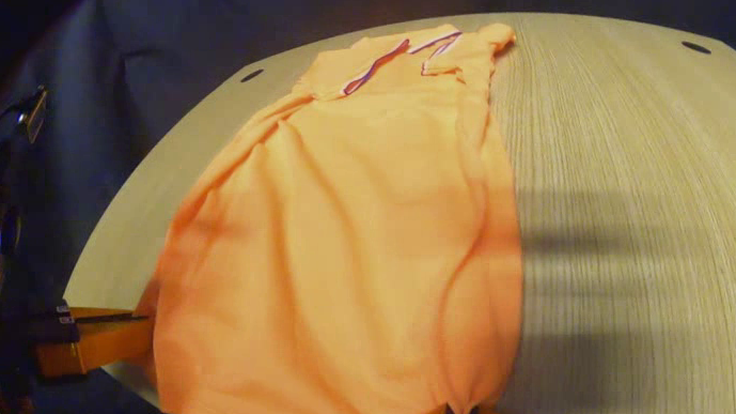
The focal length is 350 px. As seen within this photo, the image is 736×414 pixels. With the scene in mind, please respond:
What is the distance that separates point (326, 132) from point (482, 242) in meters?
0.194

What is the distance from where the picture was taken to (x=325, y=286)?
0.182 meters

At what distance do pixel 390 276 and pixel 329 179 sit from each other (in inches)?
4.17

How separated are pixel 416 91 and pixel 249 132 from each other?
0.555 ft

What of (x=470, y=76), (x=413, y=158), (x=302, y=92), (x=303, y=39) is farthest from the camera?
(x=303, y=39)

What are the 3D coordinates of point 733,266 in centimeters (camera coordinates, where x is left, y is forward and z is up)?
(-19.0, 10.1, -2.4)

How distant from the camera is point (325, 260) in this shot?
194 millimetres

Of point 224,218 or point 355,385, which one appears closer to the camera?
point 355,385

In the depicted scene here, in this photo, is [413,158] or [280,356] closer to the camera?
[280,356]

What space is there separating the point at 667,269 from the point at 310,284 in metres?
0.193

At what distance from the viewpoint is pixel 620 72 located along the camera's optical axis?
0.269 m

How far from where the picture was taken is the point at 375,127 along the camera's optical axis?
28.4 cm

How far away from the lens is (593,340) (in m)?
0.114

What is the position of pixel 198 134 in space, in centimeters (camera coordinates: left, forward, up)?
(27.9, 49.6, 14.3)

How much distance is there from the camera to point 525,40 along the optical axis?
15.12 inches

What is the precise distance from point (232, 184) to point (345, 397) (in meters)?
0.222

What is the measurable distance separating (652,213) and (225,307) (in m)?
0.264

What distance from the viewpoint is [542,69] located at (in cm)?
30.2

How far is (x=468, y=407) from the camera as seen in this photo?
0.113 m

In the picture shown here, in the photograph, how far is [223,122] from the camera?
1.557 feet

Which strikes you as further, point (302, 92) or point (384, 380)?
point (302, 92)

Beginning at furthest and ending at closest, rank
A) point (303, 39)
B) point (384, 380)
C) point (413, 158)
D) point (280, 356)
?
point (303, 39), point (413, 158), point (280, 356), point (384, 380)

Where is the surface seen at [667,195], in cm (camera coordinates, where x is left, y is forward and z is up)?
(-17.5, 15.0, 1.9)
